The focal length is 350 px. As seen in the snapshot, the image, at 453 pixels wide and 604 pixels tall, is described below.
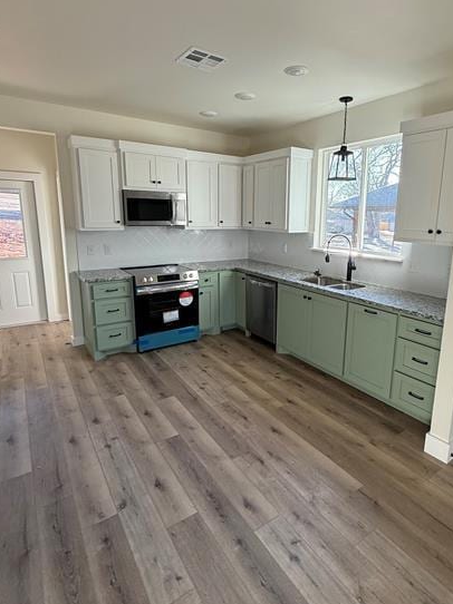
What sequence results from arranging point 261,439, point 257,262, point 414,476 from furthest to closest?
point 257,262, point 261,439, point 414,476

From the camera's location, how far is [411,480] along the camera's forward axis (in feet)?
7.05

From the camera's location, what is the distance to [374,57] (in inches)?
90.8

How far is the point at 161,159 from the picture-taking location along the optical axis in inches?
165

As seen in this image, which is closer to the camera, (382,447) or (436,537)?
(436,537)

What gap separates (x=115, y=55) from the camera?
2518 millimetres

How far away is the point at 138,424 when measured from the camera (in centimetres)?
287

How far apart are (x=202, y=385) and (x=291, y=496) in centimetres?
150

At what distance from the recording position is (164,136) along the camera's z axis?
4.53m

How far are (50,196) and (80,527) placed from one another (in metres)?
4.48

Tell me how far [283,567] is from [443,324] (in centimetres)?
170

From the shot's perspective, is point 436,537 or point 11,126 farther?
point 11,126

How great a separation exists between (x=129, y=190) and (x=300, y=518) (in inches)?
142

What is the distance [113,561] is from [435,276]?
9.81 feet

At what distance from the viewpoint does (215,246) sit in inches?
205

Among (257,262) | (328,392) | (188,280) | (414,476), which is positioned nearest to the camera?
(414,476)

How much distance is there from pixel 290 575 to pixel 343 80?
339cm

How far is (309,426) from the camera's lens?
108 inches

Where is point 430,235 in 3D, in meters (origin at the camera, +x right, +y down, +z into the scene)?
(1.57, -0.52, 2.50)

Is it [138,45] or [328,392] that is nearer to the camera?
[138,45]

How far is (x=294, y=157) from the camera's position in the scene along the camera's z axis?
3.92 meters

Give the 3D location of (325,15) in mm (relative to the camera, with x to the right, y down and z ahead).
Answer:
(570, -1653, 1852)

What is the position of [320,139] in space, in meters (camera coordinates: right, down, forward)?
(1.13, -1.93, 3.91)
